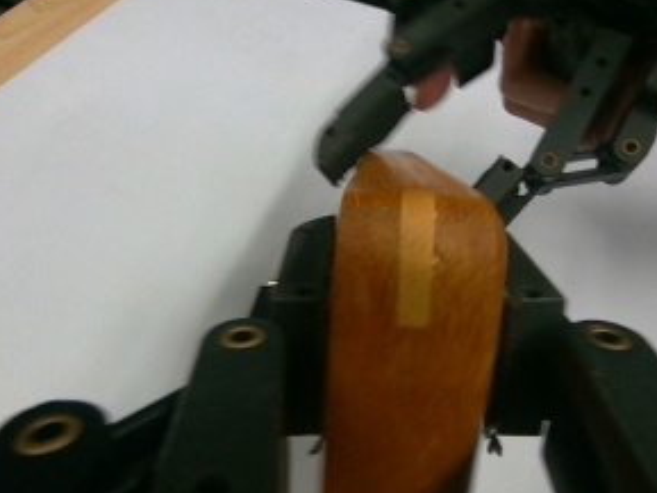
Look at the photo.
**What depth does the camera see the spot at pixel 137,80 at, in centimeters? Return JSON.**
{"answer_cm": 37.6}

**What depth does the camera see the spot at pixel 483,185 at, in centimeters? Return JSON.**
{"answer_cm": 14.6}

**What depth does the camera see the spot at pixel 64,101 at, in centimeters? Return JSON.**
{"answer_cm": 35.8}

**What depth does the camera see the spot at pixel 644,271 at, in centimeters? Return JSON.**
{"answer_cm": 30.2}

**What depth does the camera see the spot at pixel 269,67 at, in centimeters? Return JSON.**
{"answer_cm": 39.7}

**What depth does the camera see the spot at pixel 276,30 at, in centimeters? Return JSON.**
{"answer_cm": 42.8}

